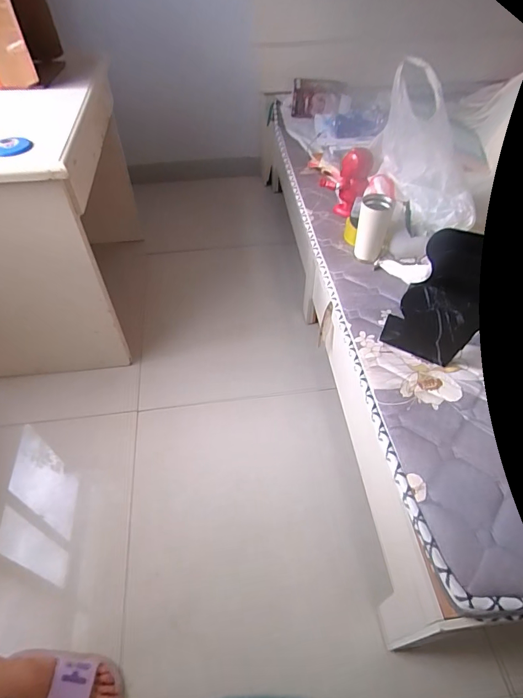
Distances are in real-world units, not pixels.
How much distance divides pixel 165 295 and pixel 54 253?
87.5 cm

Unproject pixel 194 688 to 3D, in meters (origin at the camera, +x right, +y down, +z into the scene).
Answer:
(-0.149, 0.754, 0.914)

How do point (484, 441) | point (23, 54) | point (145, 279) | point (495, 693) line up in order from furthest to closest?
point (145, 279)
point (23, 54)
point (495, 693)
point (484, 441)

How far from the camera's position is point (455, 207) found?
111.3 centimetres

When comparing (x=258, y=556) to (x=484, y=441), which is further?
(x=258, y=556)

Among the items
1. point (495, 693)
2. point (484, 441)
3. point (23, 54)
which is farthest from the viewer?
point (23, 54)

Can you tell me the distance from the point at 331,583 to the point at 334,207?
1109 millimetres

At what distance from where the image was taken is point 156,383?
1.473m

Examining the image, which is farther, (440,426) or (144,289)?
(144,289)

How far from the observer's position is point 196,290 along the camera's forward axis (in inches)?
77.23

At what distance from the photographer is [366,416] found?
4.049 feet

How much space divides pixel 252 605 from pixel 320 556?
208 millimetres

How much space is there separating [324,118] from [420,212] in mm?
635

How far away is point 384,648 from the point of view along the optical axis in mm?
923

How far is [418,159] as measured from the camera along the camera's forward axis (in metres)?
1.187

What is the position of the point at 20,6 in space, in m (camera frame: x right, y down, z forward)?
(-0.653, -0.926, 1.116)

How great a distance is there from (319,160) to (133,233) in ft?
2.963

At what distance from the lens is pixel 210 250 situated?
196.9 centimetres

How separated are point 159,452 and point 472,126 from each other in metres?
1.664

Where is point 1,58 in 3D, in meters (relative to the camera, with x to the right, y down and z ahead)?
(-0.698, -0.781, 1.107)

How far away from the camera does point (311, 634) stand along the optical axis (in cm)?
96.9

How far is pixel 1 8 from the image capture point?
3.255 ft

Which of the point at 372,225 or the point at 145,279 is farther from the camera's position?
the point at 145,279
